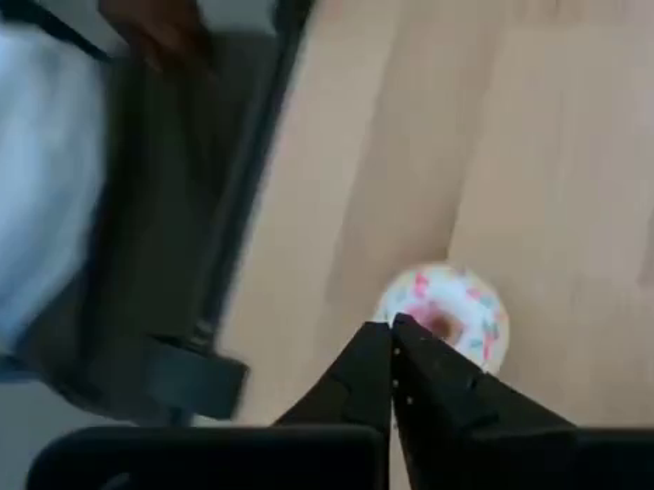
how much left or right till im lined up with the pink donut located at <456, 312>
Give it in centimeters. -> 2.5 centimeters right.
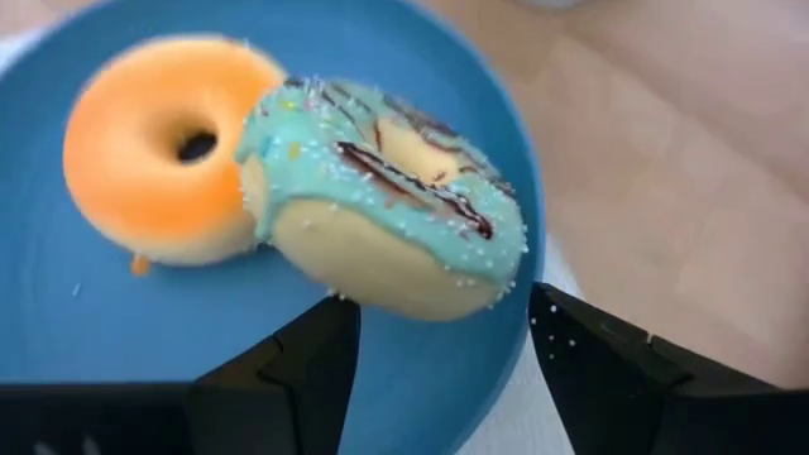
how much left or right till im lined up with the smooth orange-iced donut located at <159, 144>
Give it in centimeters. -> 8.7 centimeters left.
